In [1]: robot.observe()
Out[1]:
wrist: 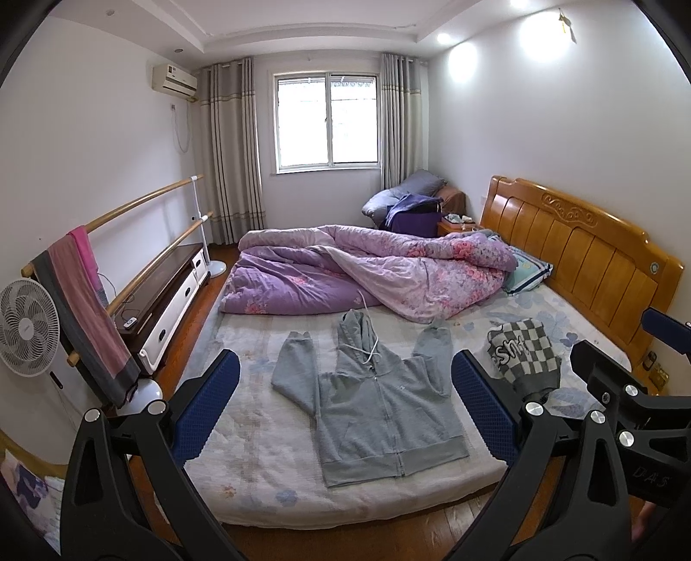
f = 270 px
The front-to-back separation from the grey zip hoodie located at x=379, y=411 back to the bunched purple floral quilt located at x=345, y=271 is 63 centimetres.
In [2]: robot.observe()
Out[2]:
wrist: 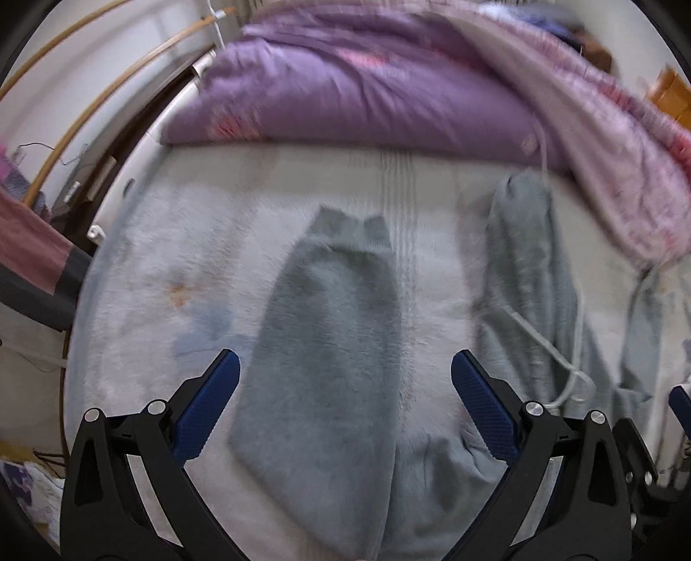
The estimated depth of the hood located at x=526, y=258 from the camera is 28 centimetres.
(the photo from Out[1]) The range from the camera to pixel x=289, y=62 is 255 centimetres.
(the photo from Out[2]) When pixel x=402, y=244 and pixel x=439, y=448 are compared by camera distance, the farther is pixel x=402, y=244.
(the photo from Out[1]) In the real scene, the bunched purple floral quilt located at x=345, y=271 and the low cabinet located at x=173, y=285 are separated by 145 centimetres, point to point.
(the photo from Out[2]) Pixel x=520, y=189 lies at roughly 29 centimetres from the camera.
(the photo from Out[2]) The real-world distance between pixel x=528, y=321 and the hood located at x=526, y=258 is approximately 8 centimetres.
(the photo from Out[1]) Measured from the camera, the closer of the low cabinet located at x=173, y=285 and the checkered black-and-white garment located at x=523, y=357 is the checkered black-and-white garment.
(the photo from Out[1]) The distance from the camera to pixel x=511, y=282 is 140 centimetres.
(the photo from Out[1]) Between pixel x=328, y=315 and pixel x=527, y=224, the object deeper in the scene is pixel x=527, y=224.
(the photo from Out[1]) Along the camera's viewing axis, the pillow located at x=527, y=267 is 142 centimetres out.
